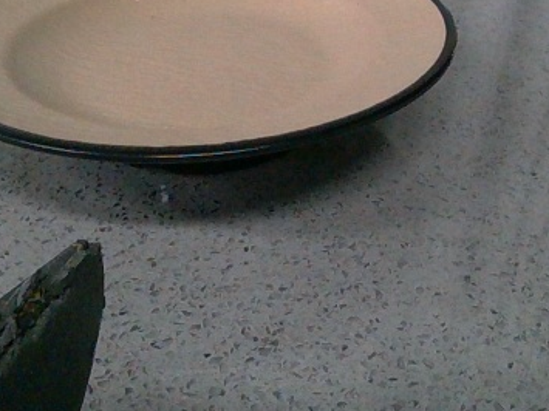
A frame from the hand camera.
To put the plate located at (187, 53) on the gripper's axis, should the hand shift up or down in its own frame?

Down.

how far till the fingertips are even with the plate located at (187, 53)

Roughly 21.3 cm.

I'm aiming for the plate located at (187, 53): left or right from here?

Left.

